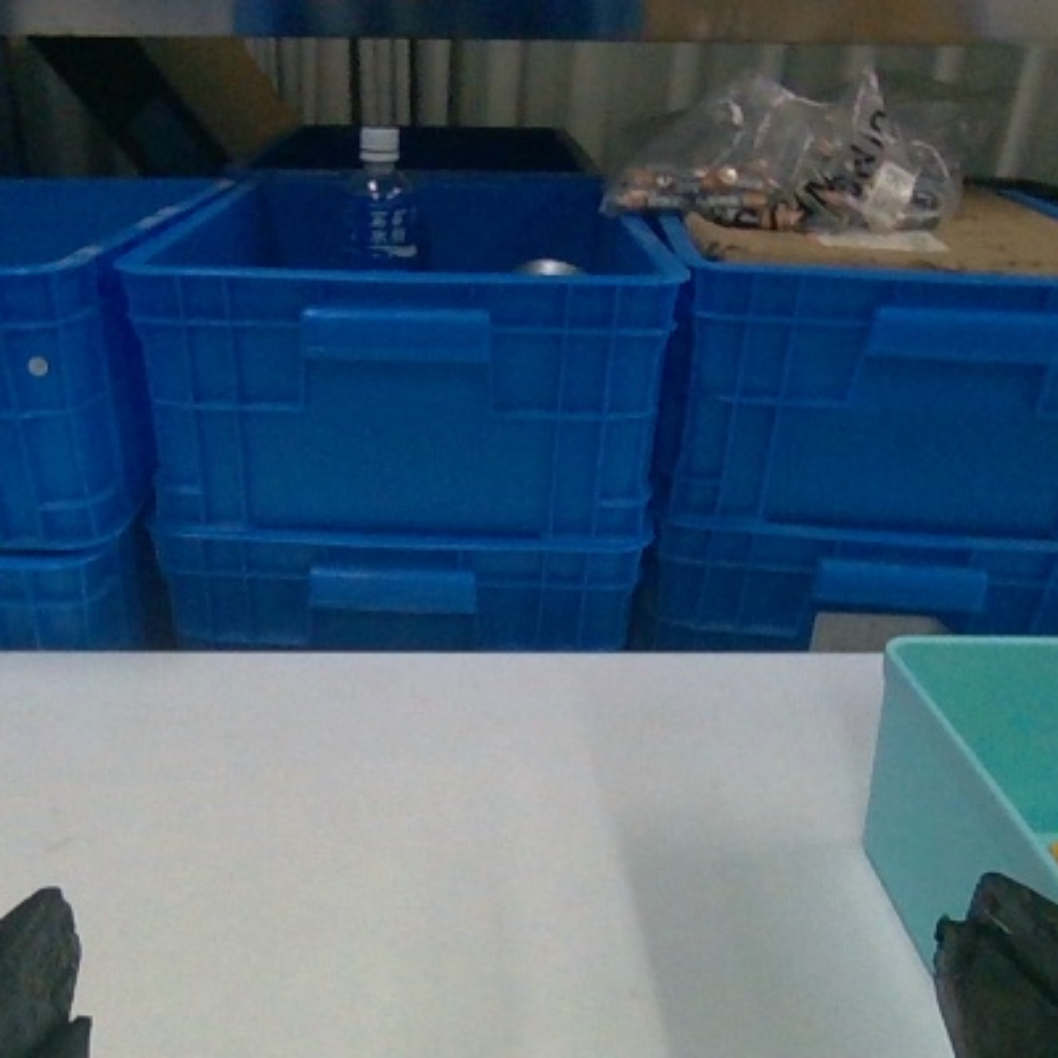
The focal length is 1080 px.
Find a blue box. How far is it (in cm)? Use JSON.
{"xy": [461, 398], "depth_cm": 61.1}
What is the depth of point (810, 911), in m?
0.452
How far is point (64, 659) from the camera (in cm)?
62.3
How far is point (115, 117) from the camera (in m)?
1.328
